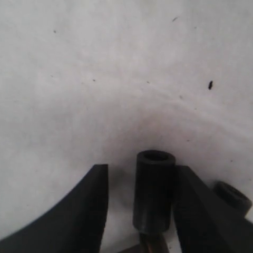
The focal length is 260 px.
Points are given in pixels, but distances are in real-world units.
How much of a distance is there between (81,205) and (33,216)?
0.062 m

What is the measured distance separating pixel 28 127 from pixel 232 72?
0.103 metres

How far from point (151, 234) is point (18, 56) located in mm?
104

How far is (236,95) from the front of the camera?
0.430 feet

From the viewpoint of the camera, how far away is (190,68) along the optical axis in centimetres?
12.5

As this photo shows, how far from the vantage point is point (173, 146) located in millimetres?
133

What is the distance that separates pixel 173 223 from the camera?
14.1 centimetres

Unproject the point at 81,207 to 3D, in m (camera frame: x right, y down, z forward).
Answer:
(-0.014, 0.025, 0.082)

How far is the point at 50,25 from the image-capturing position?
0.115 m

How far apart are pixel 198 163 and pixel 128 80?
57 mm

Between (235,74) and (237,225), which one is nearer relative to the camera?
(237,225)

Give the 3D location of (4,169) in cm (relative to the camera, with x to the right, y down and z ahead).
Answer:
(-5.7, 2.0, 12.7)

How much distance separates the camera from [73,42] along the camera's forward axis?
0.386 feet

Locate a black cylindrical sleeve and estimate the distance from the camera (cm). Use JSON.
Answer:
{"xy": [154, 192], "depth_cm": 11.3}

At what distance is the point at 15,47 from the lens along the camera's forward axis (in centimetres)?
11.6

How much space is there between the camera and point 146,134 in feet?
0.428

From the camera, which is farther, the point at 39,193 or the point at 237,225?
the point at 39,193
